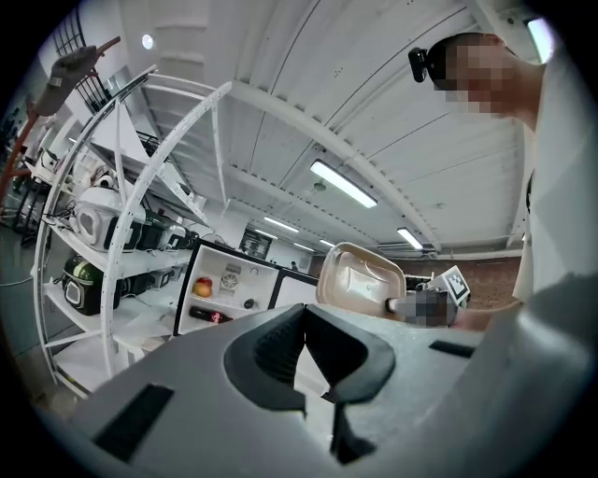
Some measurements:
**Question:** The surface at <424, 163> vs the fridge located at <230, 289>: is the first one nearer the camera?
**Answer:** No.

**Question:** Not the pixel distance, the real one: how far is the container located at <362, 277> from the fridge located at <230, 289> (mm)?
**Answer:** About 775 millimetres.

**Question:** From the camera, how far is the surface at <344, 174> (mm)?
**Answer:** About 2147 millimetres.

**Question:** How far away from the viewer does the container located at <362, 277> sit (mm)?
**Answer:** About 200 millimetres.

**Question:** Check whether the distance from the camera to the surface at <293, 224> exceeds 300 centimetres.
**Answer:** Yes.

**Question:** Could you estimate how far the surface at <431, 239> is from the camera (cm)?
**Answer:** About 268.4 centimetres.

